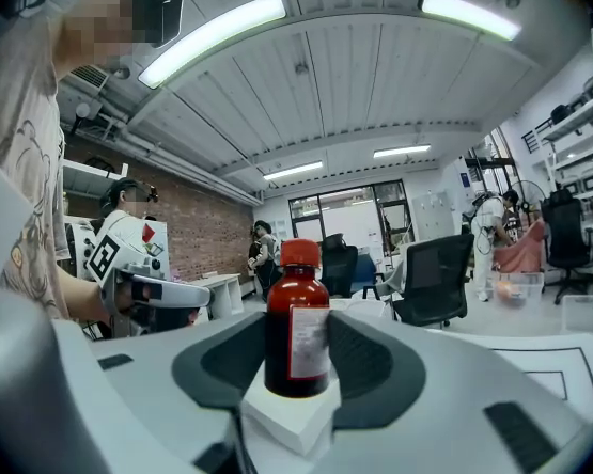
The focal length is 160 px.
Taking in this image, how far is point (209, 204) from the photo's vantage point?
10.198 ft

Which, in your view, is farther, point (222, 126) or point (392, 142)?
point (392, 142)

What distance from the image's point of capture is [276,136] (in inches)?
93.99

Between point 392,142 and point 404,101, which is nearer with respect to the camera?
point 404,101

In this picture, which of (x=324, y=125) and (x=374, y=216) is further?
(x=374, y=216)

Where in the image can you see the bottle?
[297,324]

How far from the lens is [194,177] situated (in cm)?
248.6

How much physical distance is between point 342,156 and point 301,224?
6.495ft

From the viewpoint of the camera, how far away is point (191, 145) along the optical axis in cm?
214.2

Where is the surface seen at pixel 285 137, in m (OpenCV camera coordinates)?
(-0.181, -1.684, 2.442)

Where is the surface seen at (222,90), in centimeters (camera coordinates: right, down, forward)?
(-84.2, -166.7, 134.0)

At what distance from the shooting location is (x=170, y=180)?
216.9cm

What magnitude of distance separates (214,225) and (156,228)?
1826 mm

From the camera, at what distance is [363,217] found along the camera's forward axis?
4014mm

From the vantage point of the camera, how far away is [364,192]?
4028 mm

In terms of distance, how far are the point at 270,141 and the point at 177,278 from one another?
8.932ft

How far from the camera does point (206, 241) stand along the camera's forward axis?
114.25 inches

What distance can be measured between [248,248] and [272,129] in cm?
308.9
